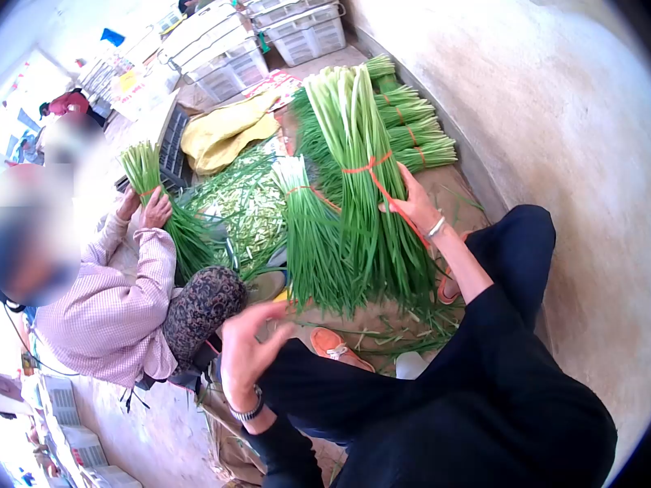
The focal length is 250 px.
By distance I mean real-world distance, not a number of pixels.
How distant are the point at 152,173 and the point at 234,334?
54.1 centimetres

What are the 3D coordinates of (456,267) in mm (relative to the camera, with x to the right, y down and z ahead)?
(217, 38, 370)

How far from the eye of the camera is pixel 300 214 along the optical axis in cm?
84.5

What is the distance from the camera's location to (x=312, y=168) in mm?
953

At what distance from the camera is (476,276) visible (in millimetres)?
343

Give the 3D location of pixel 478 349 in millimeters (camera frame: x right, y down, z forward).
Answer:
(244, 165, 313)

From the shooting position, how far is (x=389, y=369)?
2.269ft

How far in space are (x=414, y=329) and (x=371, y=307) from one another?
0.521 feet

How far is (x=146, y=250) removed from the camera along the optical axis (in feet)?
1.811

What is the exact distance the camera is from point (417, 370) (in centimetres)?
55.6

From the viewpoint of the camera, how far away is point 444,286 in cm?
68.5

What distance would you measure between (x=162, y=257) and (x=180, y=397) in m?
0.742

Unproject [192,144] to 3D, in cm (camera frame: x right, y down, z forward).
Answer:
(-62.3, -47.9, 99.4)

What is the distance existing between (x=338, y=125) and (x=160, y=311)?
58.2 centimetres

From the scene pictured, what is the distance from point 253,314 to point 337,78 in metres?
0.329

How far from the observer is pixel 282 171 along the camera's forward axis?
879mm

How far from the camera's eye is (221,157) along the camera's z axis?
1.046 metres

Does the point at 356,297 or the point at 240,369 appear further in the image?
the point at 356,297

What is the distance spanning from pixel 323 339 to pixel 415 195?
562 mm
